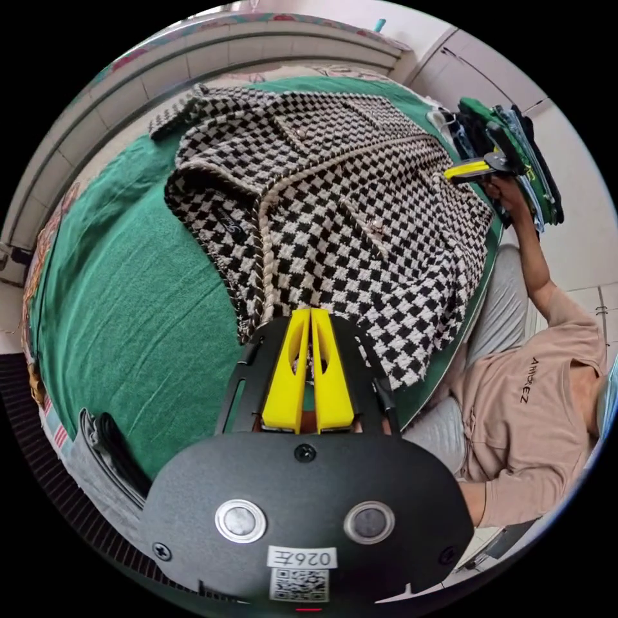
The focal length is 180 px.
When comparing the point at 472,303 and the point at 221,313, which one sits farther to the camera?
the point at 472,303

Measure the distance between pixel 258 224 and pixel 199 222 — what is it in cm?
9.2

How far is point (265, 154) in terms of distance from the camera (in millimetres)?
237

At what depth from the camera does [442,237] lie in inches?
11.07

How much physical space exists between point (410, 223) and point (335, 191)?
15.0 centimetres

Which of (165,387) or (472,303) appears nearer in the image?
(165,387)

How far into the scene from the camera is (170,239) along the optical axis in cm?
21.4

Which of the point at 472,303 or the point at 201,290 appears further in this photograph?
the point at 472,303

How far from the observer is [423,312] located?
0.23 m

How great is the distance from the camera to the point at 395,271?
26.3 cm

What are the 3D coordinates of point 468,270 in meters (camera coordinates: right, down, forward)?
(0.292, -0.080, 0.254)

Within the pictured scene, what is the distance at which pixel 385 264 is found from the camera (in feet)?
0.86

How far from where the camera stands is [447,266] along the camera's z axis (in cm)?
25.0

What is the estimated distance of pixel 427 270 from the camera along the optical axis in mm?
267

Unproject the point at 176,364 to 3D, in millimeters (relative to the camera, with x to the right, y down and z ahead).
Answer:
(-194, 72, 212)

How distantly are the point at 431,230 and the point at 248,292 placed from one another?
1.131 ft

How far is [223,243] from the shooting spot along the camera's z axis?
0.22m

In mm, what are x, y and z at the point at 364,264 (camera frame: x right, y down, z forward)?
(79, -73, 258)

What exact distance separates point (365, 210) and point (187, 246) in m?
0.29

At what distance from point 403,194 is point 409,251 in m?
0.14

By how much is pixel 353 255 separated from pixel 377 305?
0.265ft
